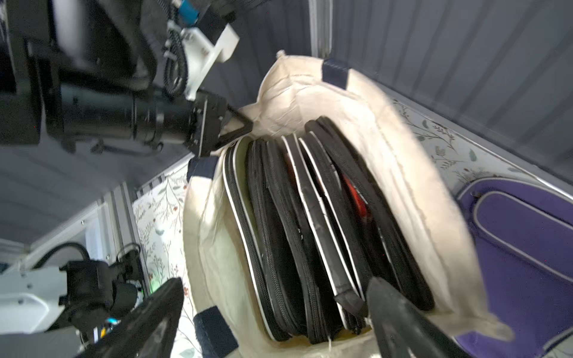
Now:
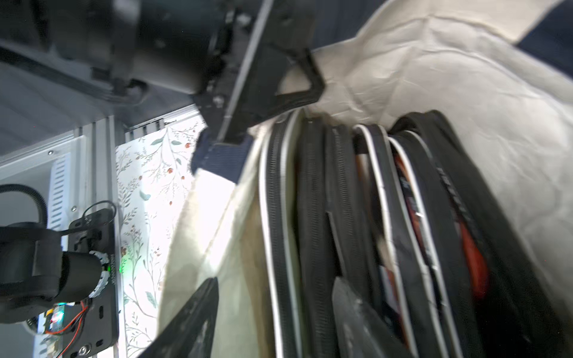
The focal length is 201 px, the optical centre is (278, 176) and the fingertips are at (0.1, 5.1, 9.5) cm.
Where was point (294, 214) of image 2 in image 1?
[247, 192]
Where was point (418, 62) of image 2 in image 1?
[299, 95]
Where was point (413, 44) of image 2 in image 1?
[291, 87]
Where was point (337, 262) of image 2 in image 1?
[275, 209]
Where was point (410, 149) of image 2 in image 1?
[309, 140]
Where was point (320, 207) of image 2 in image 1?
[261, 184]
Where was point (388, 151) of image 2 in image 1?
[297, 145]
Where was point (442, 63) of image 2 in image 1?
[309, 93]
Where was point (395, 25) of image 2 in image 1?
[274, 83]
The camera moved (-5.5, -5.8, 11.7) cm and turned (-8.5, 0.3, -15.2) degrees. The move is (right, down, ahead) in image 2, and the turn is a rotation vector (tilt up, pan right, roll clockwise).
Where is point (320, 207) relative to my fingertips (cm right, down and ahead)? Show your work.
Match in image 1: (261, 184)
Lens distortion: small
Corrected for the turn = (261, 184) rotated by (8.5, -0.3, 15.2) degrees = (262, 150)
Disparity in x = 262 - 320 = -58 px
Pixels from centre = 262 - 278 = -16 px
Depth = (focal length * move right - pixels from centre * move ahead) / disparity = (201 * (-5.5) - (-16) * 11.7) / (-58) = (-1105.5 - (-187.2)) / (-58) = -918.3 / (-58) = 15.8 cm
Right of the camera ~ 3.3 cm
Down from the camera ~ 2.3 cm
From the fingertips = (right, down, depth) - fingertips = (3.3, 2.3, 15.8) - (0.1, 5.1, 9.5) = (3.2, -2.8, 6.3) cm
If I closed now, would that point be between the fingertips? no
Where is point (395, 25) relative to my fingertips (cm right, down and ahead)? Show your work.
Match in image 1: (274, 83)
Lens distortion: small
Corrected for the turn = (274, 83) rotated by (8.5, -0.3, 15.2) degrees = (303, 47)
Disparity in x = 303 - 395 = -92 px
Pixels from centre = 303 - 278 = 25 px
Depth = (focal length * move right - pixels from centre * move ahead) / disparity = (201 * (-5.5) - 25 * 11.7) / (-92) = (-1105.5 - 292.5) / (-92) = -1398 / (-92) = 15.2 cm
Right of the camera ~ 8.9 cm
Down from the camera ~ -10.6 cm
From the fingertips = (right, down, depth) - fingertips = (8.9, -10.6, 15.2) - (0.1, 5.1, 9.5) = (8.8, -15.7, 5.7) cm
If I closed now, would that point be between the fingertips? no
